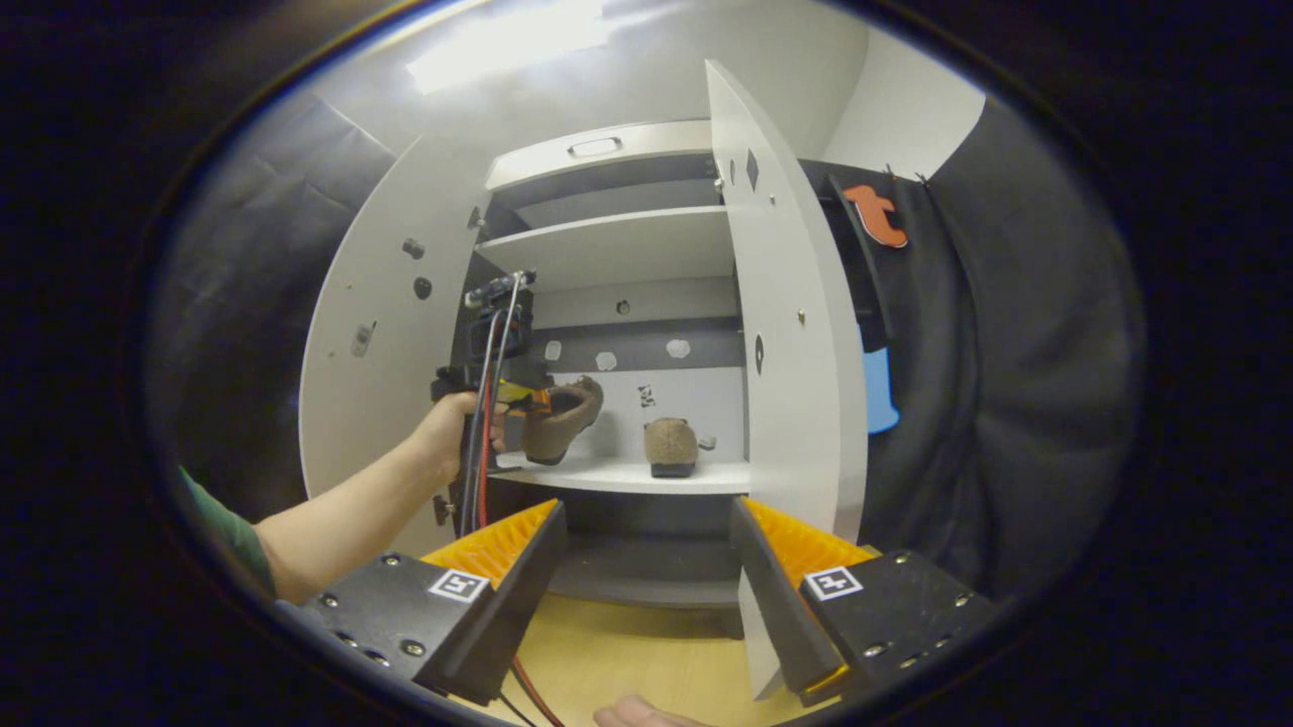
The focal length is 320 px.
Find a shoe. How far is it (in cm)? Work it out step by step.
Pixel: (671, 437)
Endpoints: (644, 447), (697, 447)
Size in the image = 697 - 644 = 53 px
True size ~ 6.9 cm
Distance = focal length * true size / size in the image = 320 * 6.9 / 53 = 41.7 cm
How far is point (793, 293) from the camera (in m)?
0.172
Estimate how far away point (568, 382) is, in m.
0.723
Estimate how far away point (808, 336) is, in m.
0.154
